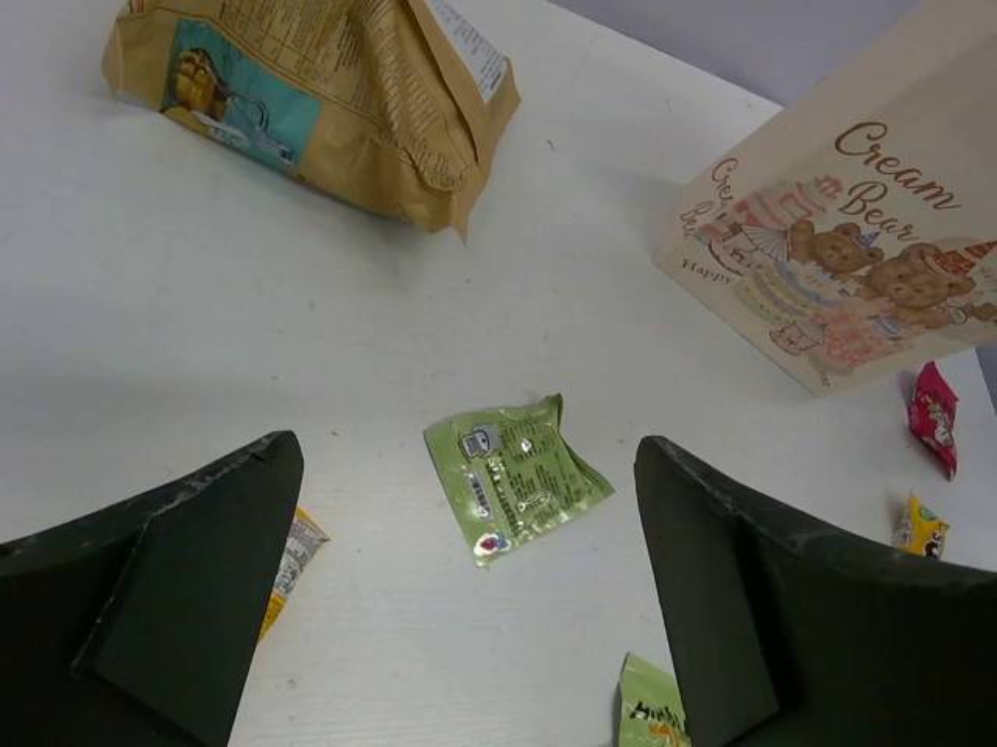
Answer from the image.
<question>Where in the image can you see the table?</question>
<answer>(187,312)</answer>
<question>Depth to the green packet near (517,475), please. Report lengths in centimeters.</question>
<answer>Approx. 39.4 cm</answer>
